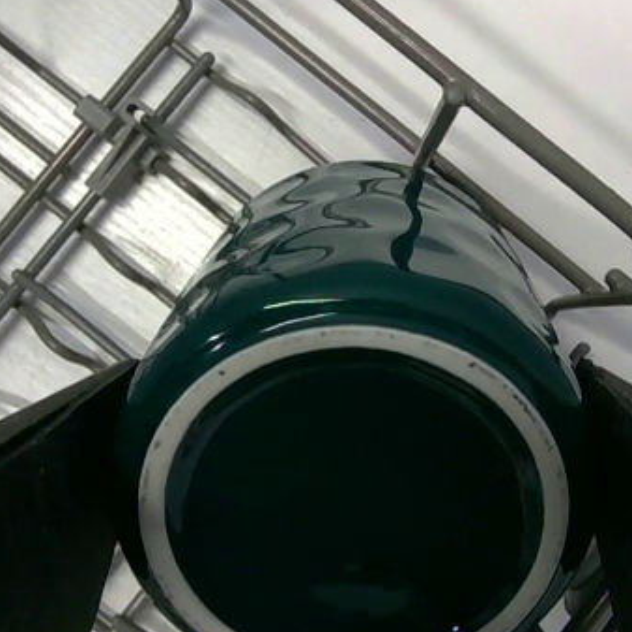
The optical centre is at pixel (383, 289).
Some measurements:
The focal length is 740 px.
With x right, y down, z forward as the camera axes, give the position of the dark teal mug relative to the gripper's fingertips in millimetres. 1, 6, -41
